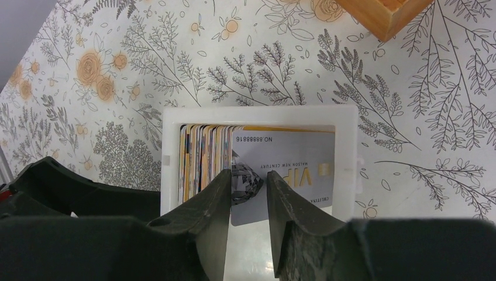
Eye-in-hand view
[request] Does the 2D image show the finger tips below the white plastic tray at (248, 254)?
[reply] No.
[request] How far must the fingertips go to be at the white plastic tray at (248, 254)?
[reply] 11.4 cm.
